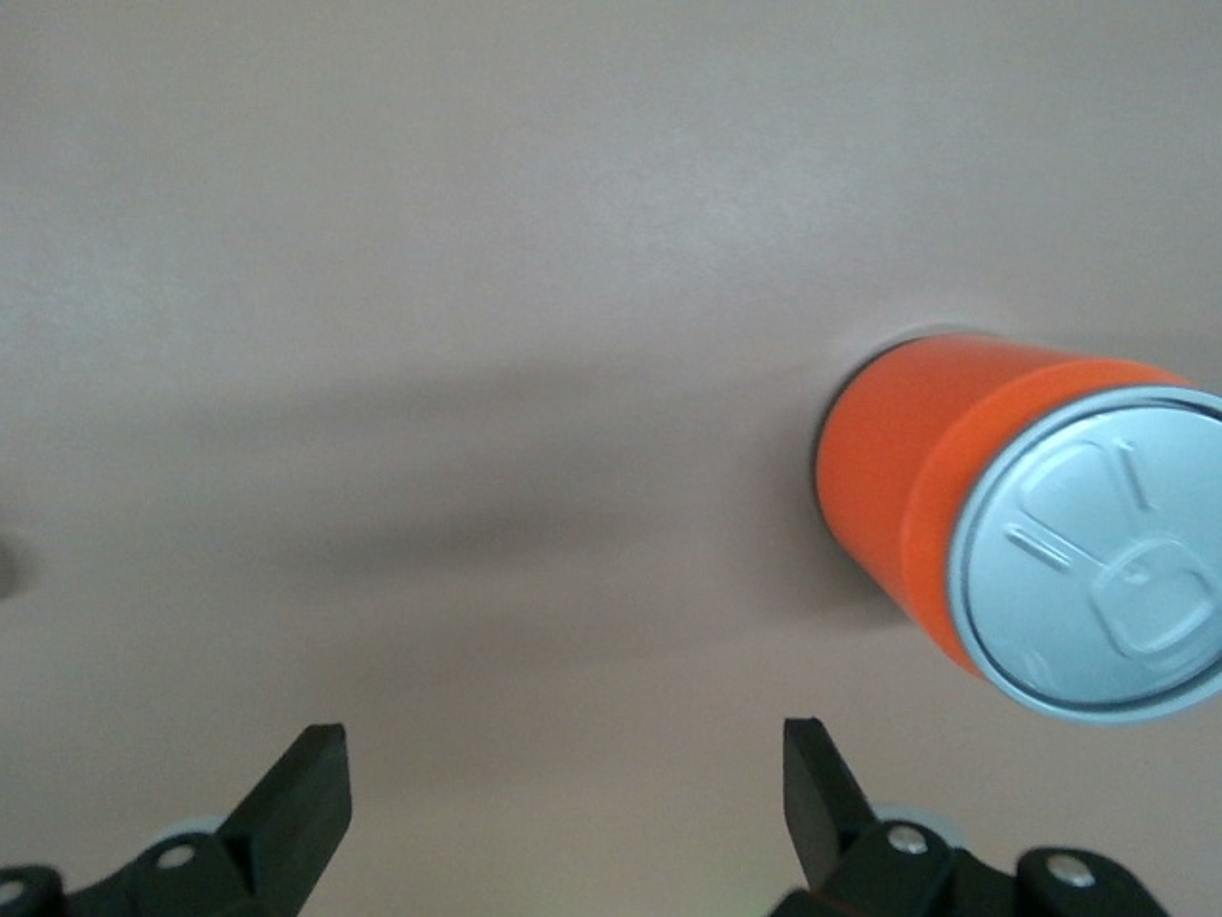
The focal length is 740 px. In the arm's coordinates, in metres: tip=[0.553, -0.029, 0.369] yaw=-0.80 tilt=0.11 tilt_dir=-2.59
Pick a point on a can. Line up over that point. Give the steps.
Can: pixel (1024, 491)
Where the gripper would land: (607, 428)
Offset right in the picture ≈ 0.192 m
Offset up in the picture ≈ 0.006 m (as if seen from straight overhead; perspective puts the point's pixel below the landing spot)
Picture right, in the arm's axes = (cos(yaw), sin(yaw)) = (cos(-0.80), sin(-0.80)) = (0.697, -0.717)
Picture up, in the arm's axes = (-sin(yaw), cos(yaw)) = (0.717, 0.697)
Move = offset right · picture right + offset up · picture up = 0.192 · (0.697, -0.717) + 0.006 · (0.717, 0.697) = (0.138, -0.133) m
Target = tip + move = (0.553, -0.029) + (0.138, -0.133) = (0.691, -0.162) m
Distance to move = √(0.138² + (-0.133)²) = 0.192 m
Lined up to begin with (within 0.02 m)? 0.192 ≥ 0.02, so no
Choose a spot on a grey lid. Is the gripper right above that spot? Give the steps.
Grey lid: pixel (1089, 535)
Where the gripper would land: (607, 428)
Offset right in the picture ≈ 0.224 m
Offset up in the picture ≈ -0.015 m
Picture right, in the arm's axes = (cos(yaw), sin(yaw)) = (cos(-0.80), sin(-0.80)) = (0.697, -0.717)
Picture up, in the arm's axes = (-sin(yaw), cos(yaw)) = (0.717, 0.697)
Move = offset right · picture right + offset up · picture up = 0.224 · (0.697, -0.717) + (-0.015) · (0.717, 0.697) = (0.145, -0.171) m
Target = tip + move = (0.553, -0.029) + (0.145, -0.171) = (0.698, -0.200) m
Distance to move = √(0.145² + (-0.171)²) = 0.224 m
Lined up (within 0.02 m)? 0.224 ≥ 0.02, so no
